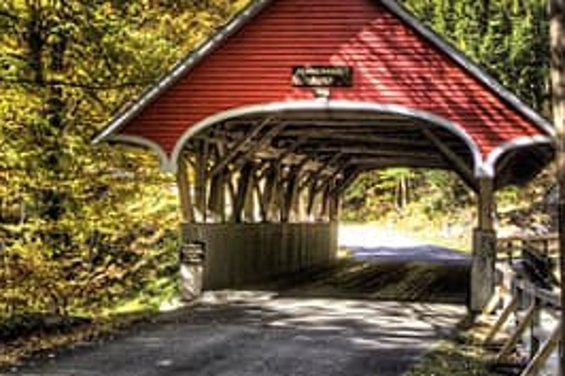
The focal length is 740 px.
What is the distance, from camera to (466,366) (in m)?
9.02

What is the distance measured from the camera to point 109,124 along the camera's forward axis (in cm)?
1442

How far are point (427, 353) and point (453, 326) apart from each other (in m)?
2.48

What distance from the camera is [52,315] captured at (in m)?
12.3

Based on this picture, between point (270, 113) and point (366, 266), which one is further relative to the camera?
point (366, 266)

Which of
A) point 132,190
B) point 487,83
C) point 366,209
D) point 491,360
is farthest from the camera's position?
point 366,209

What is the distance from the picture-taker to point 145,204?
1780 centimetres

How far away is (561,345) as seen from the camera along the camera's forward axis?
5883 millimetres

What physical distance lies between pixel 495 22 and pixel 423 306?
865 inches

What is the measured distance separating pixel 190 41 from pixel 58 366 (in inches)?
494

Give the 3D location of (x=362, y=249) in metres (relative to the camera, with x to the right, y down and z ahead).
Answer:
(3.60, 2.74, 33.21)

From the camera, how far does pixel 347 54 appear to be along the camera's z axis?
14011mm

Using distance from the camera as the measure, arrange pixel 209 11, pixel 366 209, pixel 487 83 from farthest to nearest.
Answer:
pixel 366 209
pixel 209 11
pixel 487 83

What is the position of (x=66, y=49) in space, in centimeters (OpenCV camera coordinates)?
(-445, -288, 1548)

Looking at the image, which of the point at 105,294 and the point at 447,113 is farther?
the point at 105,294

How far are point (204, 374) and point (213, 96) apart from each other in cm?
719

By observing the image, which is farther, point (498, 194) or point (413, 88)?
point (498, 194)

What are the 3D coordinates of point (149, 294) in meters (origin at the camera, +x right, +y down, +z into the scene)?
(-3.37, 2.69, 19.29)

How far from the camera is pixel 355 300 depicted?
1492 centimetres

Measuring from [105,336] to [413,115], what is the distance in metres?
6.75

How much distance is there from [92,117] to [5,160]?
7.74 ft

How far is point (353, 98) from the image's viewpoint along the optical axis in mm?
13999
